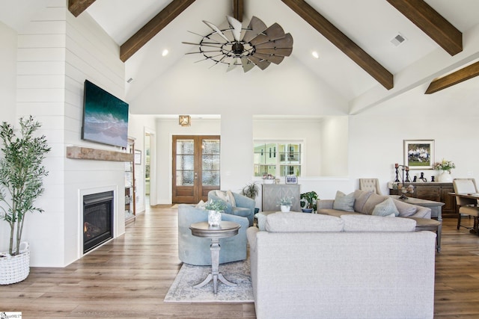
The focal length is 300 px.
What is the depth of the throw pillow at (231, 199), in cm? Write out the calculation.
Endpoints: (228, 190), (233, 207)
Real span ≈ 35.5 cm
Span in the image = sqrt((233 - 228)^2 + (207 - 190)^2) = 18 px
Depth = focal length * real span / span in the image = 300 * 35.5 / 18 = 591.7 cm
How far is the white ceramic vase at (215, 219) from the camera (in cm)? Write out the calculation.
Endpoints: (214, 210), (214, 226)
Real span ≈ 17.7 cm
Span in the image = 226 - 210 = 16 px
Depth = focal length * real span / span in the image = 300 * 17.7 / 16 = 331.9 cm
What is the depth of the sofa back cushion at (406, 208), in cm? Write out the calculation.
Endpoints: (393, 202), (417, 209)
Real span ≈ 36.8 cm
Span in the image = sqrt((417 - 393)^2 + (209 - 202)^2) = 25 px
Depth = focal length * real span / span in the image = 300 * 36.8 / 25 = 441.6 cm
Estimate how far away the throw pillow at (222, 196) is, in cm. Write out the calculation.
Endpoints: (215, 191), (229, 199)
Real span ≈ 32.1 cm
Span in the image = sqrt((229 - 215)^2 + (199 - 191)^2) = 16 px
Depth = focal length * real span / span in the image = 300 * 32.1 / 16 = 601.9 cm
